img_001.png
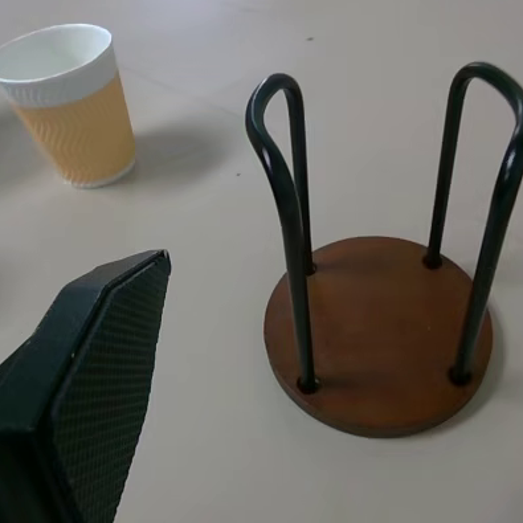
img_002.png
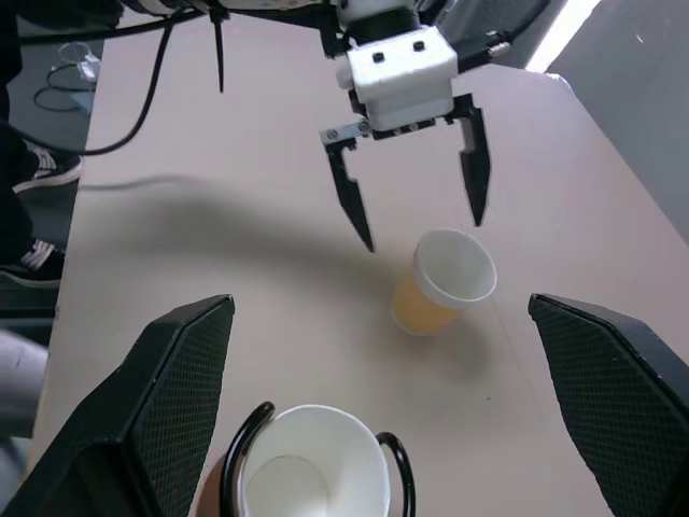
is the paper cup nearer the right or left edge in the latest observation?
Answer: right
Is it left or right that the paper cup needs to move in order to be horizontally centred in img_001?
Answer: right
